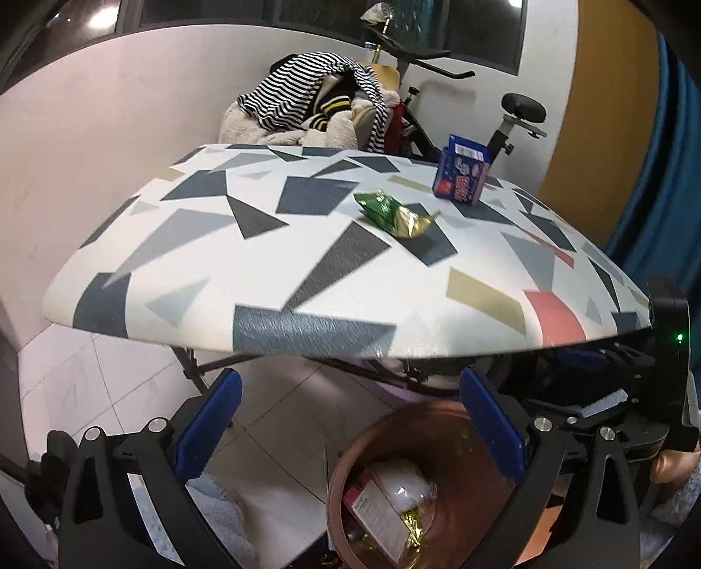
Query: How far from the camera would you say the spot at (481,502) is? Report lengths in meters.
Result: 0.296m
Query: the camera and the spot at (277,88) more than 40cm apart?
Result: Yes
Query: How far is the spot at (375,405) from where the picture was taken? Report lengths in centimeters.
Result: 64.9cm
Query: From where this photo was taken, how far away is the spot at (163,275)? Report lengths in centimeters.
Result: 20.1cm
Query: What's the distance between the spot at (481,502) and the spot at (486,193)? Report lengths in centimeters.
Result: 60.3cm
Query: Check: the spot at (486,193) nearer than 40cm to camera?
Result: No
